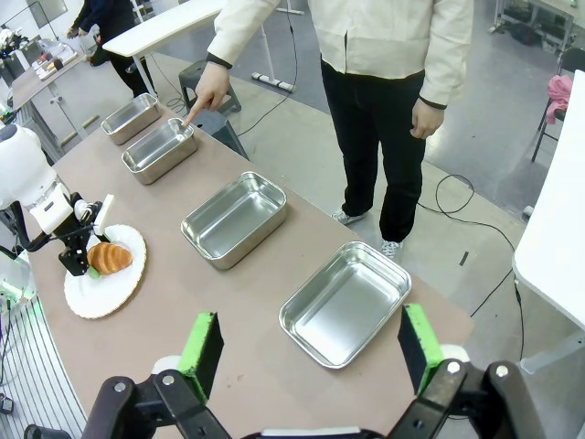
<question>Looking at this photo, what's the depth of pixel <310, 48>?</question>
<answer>Close to 2.94 m.</answer>
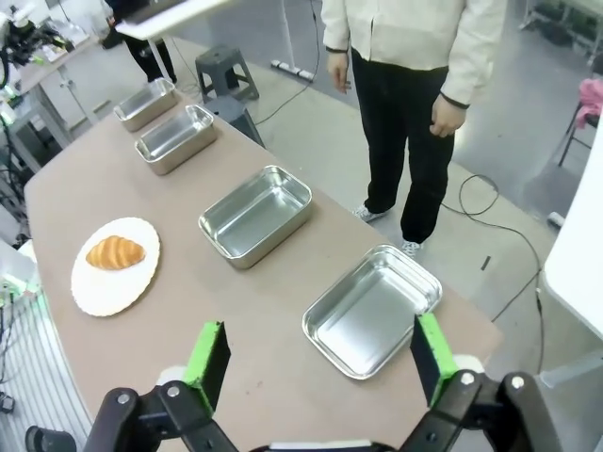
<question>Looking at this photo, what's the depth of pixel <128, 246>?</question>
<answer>Close to 0.60 m.</answer>
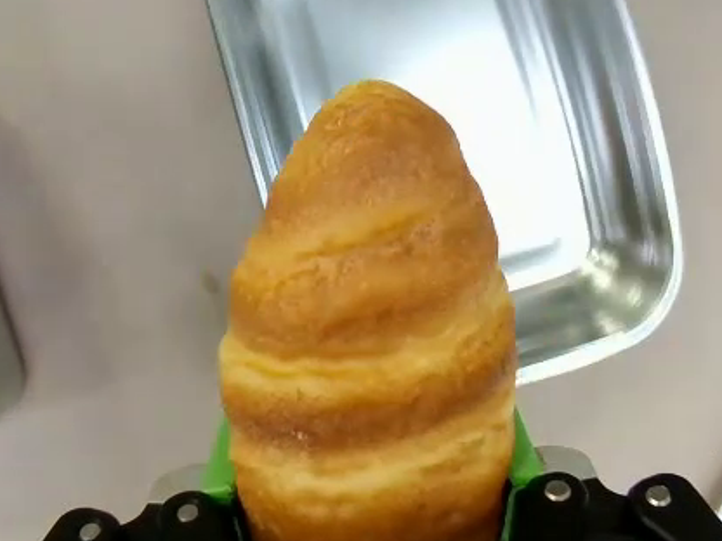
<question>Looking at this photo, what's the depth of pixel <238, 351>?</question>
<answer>Close to 0.11 m.</answer>
